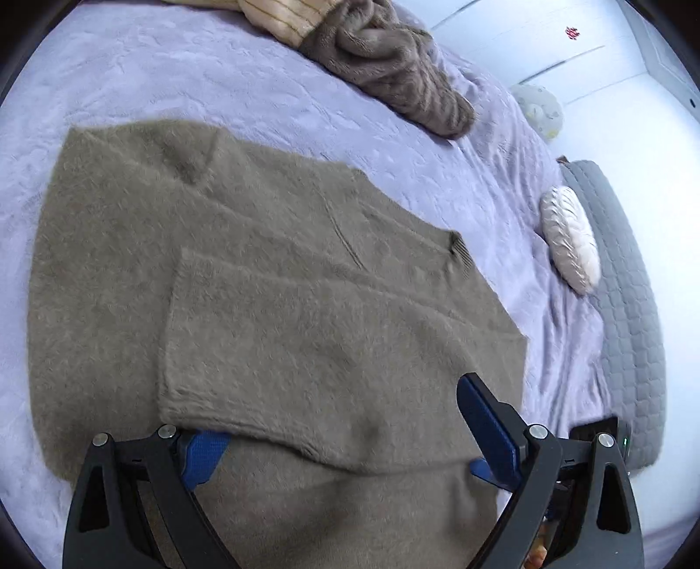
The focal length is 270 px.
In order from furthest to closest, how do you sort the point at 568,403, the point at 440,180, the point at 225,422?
1. the point at 568,403
2. the point at 440,180
3. the point at 225,422

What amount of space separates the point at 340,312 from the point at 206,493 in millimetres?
118

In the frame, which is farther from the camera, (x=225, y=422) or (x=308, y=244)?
(x=308, y=244)

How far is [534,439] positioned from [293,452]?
107 mm

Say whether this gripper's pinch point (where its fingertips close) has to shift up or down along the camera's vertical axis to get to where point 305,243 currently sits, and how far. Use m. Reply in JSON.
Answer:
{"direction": "up", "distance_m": 0.067}

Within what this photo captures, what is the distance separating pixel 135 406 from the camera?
7.7 centimetres

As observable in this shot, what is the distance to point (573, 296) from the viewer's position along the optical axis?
64.2 cm

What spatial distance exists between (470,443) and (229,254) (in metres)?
0.23

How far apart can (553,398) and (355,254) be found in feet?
1.92

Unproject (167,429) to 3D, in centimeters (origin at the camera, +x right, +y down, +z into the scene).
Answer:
(-6.3, 4.5, 6.8)

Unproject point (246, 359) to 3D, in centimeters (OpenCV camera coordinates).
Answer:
(-4.7, 2.7, 11.1)

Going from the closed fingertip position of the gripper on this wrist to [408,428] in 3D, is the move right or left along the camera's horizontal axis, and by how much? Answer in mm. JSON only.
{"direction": "right", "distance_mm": 38}

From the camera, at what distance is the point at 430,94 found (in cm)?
30.1

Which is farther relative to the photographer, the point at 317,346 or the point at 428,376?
the point at 428,376

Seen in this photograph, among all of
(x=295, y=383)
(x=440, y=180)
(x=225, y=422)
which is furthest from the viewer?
(x=440, y=180)

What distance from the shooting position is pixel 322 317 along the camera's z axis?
0.466 feet

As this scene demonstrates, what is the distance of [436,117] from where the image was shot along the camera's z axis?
0.33 m

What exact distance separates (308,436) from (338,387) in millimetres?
32

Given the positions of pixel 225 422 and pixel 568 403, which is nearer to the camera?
pixel 225 422

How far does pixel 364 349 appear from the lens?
155 millimetres

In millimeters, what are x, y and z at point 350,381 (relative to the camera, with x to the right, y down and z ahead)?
(-1, 46, 144)

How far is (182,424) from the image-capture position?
0.08 metres

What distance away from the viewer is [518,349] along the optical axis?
0.30 meters

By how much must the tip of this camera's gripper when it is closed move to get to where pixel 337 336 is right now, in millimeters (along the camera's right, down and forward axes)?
(-8, -14, 14)

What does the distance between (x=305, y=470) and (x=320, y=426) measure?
0.03 metres

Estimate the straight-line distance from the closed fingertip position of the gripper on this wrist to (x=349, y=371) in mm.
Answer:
15

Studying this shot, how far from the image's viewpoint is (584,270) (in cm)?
58.2
